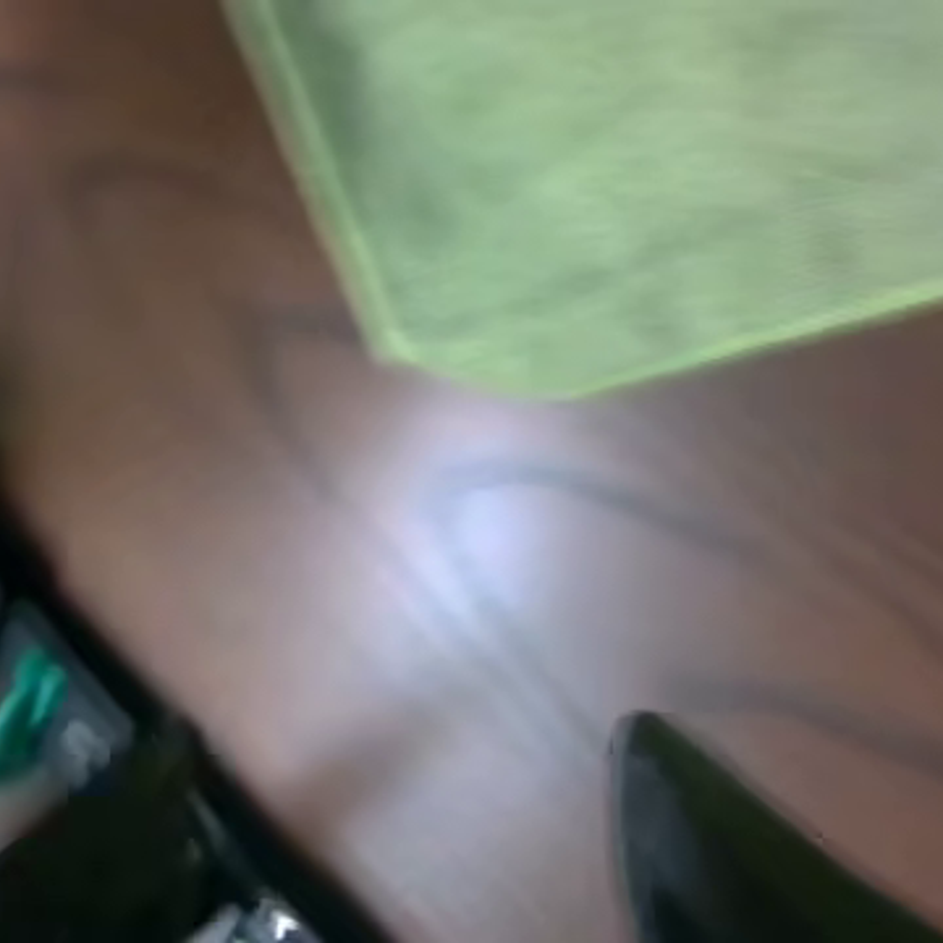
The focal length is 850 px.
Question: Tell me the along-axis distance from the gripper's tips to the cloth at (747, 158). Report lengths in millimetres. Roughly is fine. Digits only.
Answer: 159

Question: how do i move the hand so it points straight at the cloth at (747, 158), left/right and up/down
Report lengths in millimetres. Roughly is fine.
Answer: right 89, then up 53

